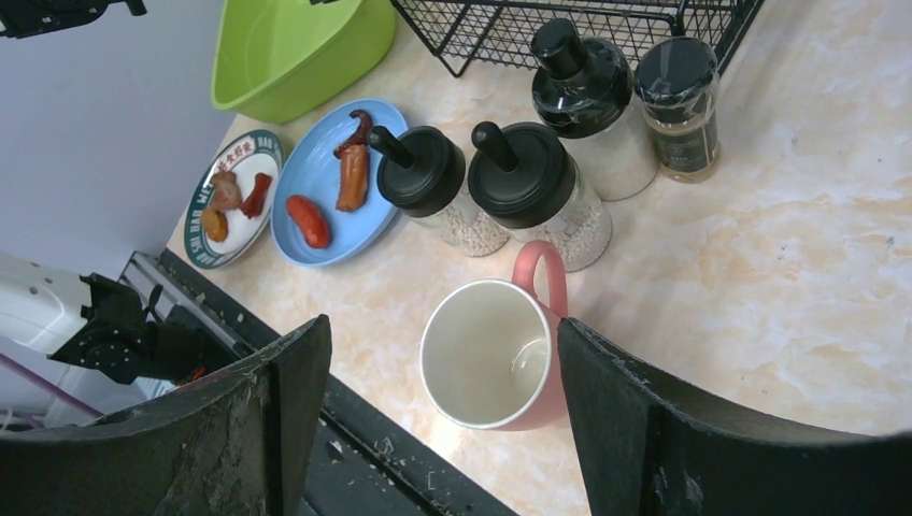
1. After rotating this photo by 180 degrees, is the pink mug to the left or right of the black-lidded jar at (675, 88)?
Right
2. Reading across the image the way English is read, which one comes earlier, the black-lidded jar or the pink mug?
The pink mug
